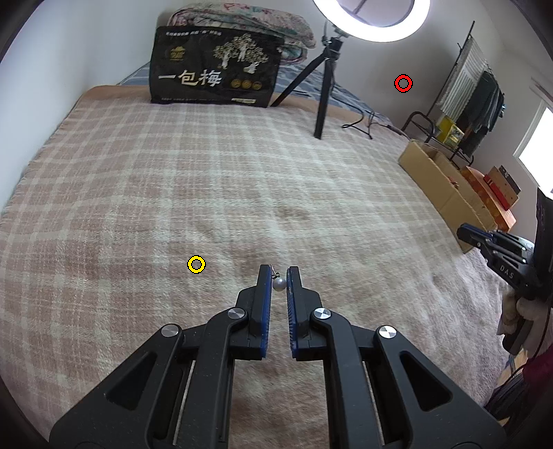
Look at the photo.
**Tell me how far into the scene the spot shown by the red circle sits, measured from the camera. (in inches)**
60.3 in

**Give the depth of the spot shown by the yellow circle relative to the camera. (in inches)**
5.8 in

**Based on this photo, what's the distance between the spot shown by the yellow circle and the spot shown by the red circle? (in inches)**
92.8 in

